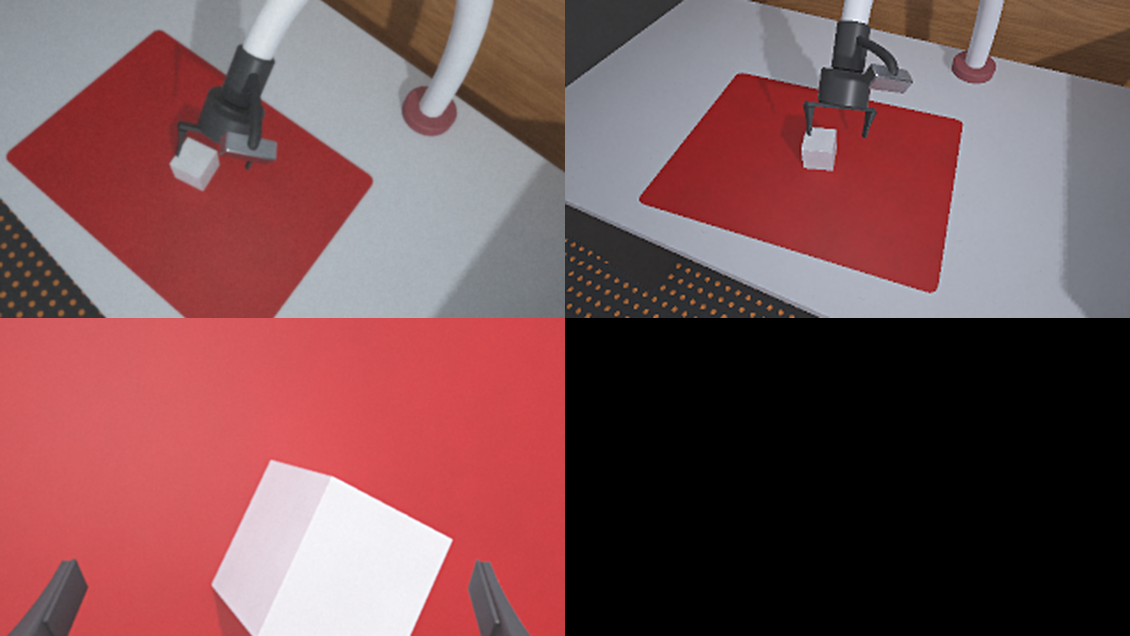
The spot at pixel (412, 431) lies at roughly 21 cm from the camera.
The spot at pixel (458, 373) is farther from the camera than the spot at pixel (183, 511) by 4 cm.
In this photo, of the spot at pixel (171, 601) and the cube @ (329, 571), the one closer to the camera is the cube @ (329, 571).
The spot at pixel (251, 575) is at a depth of 16 cm.
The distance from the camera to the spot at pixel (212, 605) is 19 cm.
